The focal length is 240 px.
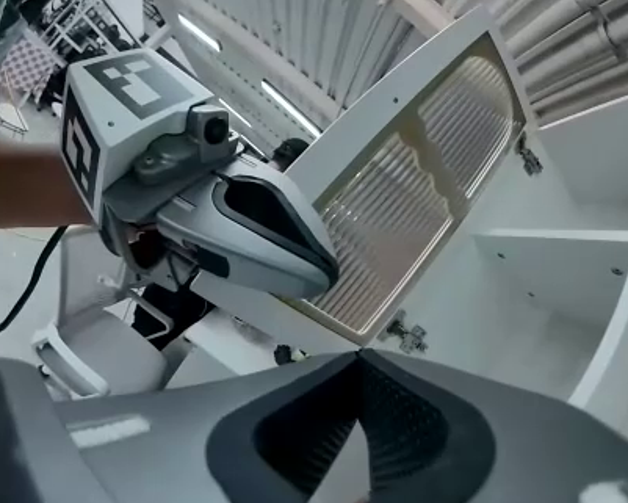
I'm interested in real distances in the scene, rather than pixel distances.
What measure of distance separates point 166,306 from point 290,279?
1.365 metres

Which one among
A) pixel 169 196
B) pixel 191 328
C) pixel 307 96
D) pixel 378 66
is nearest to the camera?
pixel 169 196

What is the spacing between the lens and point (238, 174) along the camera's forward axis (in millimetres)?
163

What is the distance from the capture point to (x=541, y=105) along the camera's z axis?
72.3 cm

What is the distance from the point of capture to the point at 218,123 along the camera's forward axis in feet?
0.485

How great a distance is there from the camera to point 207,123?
14.2 cm

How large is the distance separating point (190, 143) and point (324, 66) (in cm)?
301.8

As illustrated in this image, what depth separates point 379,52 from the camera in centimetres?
164.3

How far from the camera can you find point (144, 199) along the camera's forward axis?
0.126 metres

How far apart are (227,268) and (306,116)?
354.2 centimetres

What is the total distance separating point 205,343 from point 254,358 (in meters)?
0.278

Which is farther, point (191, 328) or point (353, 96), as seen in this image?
point (353, 96)

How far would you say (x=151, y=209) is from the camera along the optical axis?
0.127m

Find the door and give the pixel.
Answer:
(406, 196)

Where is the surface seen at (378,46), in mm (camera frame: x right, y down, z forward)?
(475, -1772, 1590)

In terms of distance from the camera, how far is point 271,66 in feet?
8.982

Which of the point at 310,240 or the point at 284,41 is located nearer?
the point at 310,240

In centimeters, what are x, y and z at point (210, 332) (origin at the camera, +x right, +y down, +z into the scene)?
(-52.3, 40.4, 115.9)
